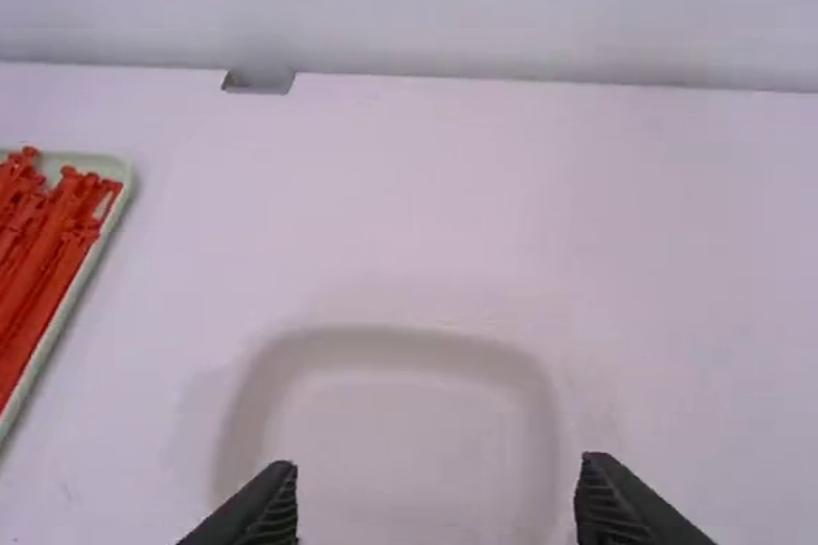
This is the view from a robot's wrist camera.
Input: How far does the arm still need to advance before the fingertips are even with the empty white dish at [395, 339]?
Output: 22.0 cm.
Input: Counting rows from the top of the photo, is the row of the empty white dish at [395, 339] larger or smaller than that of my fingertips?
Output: The row number is smaller for the empty white dish at [395, 339].
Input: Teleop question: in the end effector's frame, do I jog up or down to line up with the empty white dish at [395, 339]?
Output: It's down.
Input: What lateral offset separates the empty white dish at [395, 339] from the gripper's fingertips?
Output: Should be 2.7 cm left.
